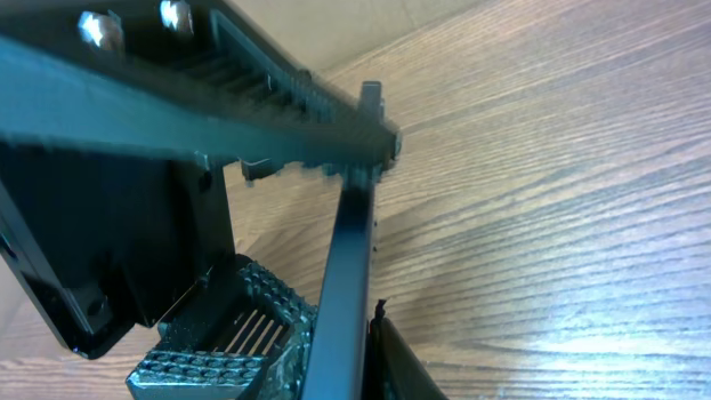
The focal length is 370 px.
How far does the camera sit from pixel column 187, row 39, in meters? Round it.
Depth: 0.10 meters.
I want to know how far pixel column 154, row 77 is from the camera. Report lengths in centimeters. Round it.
Pixel column 154, row 77 sits about 7 centimeters away.
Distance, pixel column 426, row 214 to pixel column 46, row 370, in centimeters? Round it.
About 55 centimeters.
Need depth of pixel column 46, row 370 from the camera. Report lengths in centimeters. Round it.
I'd say 49 centimeters.
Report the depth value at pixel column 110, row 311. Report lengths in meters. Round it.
0.12 meters or so.
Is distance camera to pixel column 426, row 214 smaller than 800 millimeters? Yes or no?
Yes
